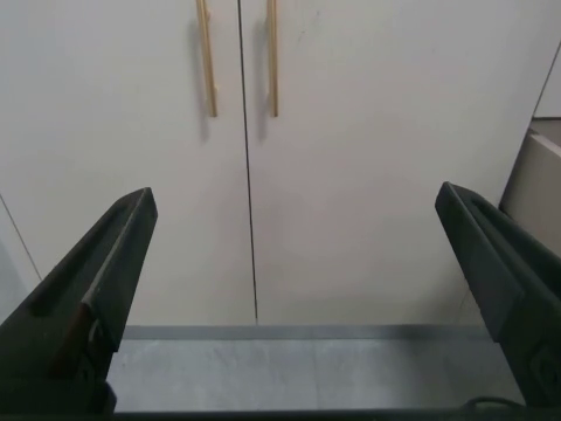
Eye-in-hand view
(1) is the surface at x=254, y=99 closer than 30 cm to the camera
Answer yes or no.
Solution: No.
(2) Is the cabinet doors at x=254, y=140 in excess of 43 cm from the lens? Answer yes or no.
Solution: Yes.
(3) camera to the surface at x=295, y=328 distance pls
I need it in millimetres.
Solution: About 813 mm.
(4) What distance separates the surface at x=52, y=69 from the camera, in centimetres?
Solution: That's 48.2 cm.
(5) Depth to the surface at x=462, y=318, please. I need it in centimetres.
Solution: About 77.0 cm from the camera.
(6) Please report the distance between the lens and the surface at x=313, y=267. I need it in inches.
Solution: Depth: 26.8 in.
